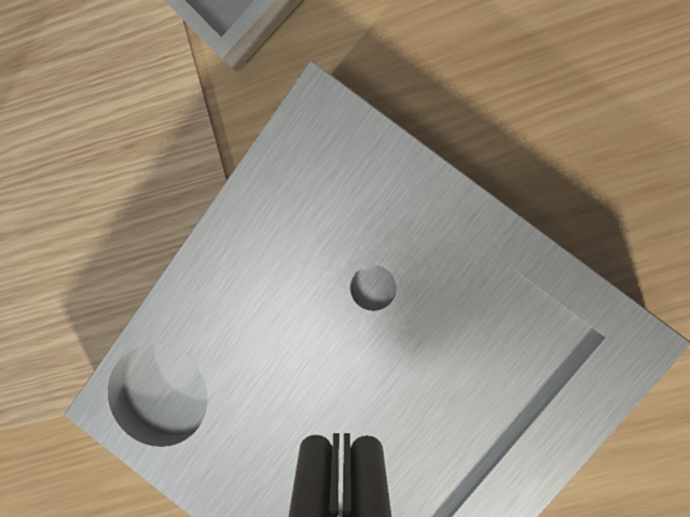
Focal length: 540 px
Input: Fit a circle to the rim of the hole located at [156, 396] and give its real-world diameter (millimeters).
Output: 42 mm.
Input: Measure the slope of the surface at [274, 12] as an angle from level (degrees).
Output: 90 degrees.
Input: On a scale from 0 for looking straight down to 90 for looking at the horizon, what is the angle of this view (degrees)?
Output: 8 degrees.
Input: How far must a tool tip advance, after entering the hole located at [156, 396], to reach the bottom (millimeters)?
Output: 12 mm.
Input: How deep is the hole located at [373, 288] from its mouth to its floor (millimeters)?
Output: 10 mm.
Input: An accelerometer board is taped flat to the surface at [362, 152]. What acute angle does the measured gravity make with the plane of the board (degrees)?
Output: 90 degrees.
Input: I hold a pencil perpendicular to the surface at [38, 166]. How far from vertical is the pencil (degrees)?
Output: 0 degrees.
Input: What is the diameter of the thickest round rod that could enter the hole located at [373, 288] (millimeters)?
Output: 17 mm.
